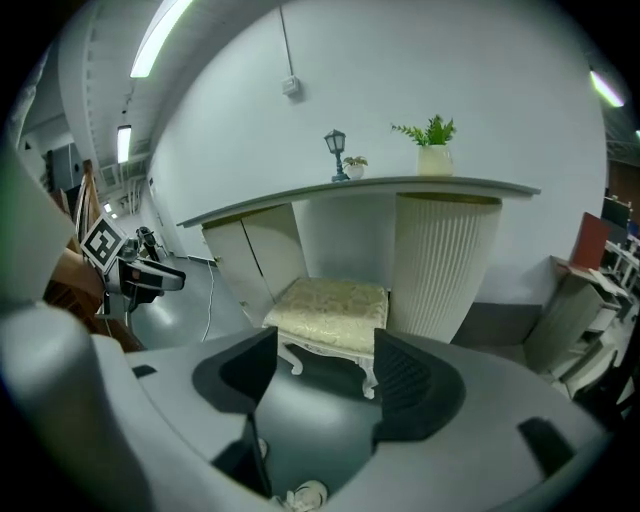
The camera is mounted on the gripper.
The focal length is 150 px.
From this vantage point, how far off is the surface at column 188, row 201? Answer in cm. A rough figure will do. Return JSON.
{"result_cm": 154}
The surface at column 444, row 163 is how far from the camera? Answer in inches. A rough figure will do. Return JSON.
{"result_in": 12}
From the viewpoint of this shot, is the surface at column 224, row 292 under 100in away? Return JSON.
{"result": true}
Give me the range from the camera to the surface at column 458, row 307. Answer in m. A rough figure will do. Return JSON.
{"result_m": 0.33}
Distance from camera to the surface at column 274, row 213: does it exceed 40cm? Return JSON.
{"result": true}
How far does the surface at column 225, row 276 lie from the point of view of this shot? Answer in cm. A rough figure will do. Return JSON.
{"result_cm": 55}
